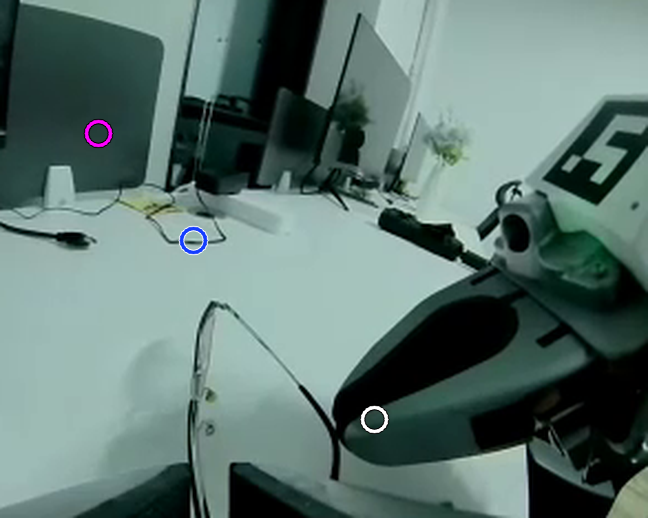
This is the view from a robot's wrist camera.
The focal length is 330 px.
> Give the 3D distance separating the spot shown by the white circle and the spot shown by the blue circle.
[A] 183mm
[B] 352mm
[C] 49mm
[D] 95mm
B
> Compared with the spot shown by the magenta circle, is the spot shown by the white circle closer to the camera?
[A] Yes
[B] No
A
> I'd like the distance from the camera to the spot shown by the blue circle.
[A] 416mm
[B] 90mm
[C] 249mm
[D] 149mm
A
